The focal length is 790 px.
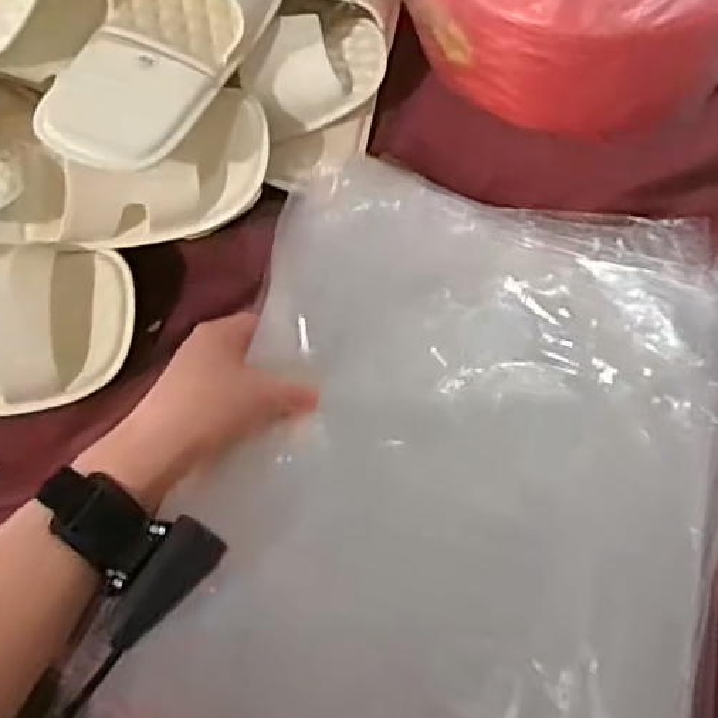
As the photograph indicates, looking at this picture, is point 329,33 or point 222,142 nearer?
point 222,142

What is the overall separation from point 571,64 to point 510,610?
37.5cm

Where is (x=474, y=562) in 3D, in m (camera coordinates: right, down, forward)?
(0.068, 0.116, 0.487)

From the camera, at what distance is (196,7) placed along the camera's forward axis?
0.55 meters

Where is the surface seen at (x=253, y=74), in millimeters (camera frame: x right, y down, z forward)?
(-81, -220, 582)

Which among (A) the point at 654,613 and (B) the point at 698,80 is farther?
(B) the point at 698,80

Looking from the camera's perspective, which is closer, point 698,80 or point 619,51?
point 619,51

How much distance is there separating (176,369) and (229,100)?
22.4 cm

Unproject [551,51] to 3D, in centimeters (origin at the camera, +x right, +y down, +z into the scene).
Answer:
(14.2, -22.8, 55.7)

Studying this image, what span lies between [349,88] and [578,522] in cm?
36.7

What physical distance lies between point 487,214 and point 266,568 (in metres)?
0.28

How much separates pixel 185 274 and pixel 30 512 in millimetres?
232

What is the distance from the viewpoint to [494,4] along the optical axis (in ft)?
1.81

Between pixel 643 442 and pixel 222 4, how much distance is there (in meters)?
0.42

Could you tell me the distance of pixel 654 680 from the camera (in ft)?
1.47

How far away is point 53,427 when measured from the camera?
1.848ft

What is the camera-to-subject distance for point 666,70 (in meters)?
0.56

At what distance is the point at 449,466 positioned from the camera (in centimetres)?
50.7

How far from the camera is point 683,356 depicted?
50.0 centimetres

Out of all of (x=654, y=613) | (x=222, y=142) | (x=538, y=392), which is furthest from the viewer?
(x=222, y=142)

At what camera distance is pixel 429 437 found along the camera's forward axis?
1.680 feet

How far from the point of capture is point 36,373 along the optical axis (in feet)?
1.77

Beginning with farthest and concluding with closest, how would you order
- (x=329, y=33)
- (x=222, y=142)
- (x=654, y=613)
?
(x=329, y=33) → (x=222, y=142) → (x=654, y=613)
